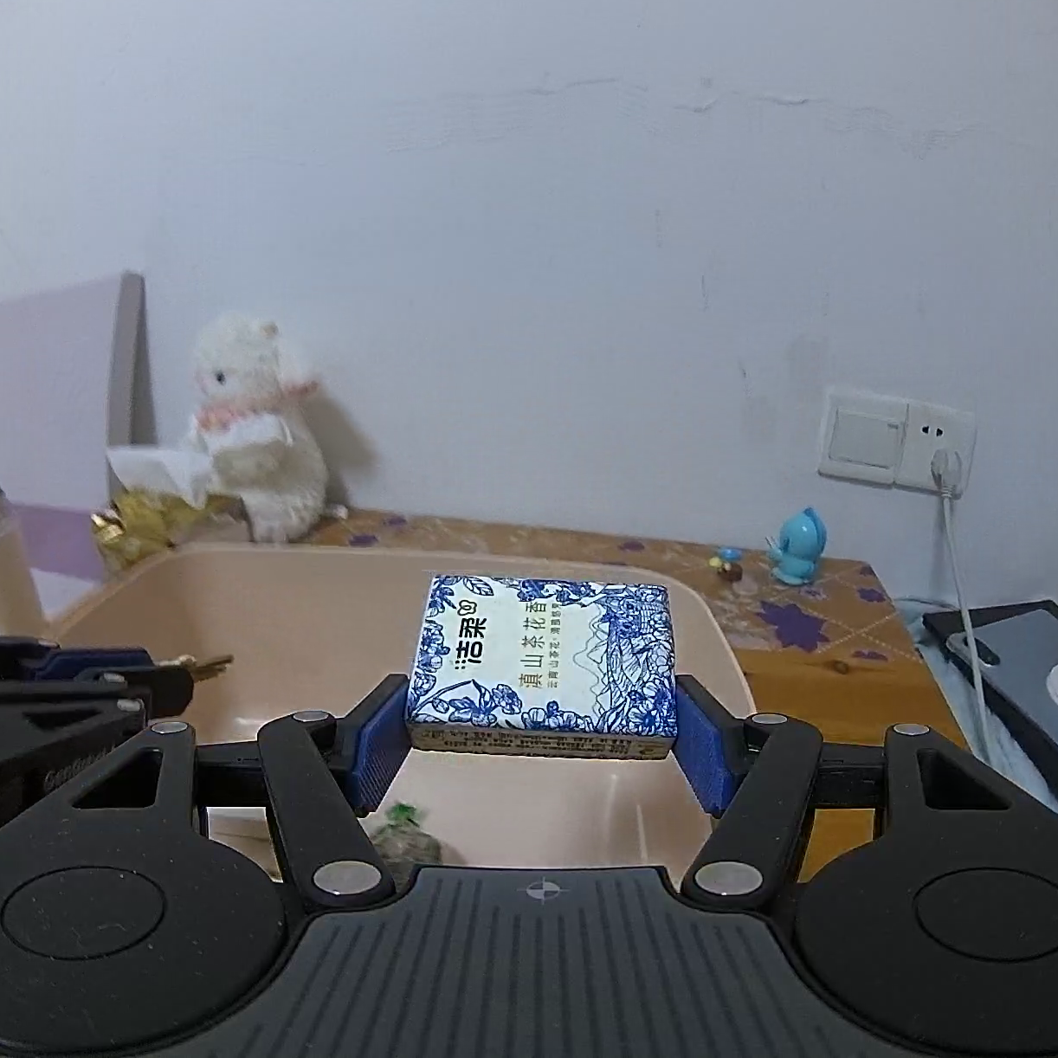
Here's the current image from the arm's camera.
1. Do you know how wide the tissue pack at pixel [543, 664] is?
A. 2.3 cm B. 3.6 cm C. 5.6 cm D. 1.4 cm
C.
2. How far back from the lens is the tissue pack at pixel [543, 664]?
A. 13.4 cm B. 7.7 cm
A.
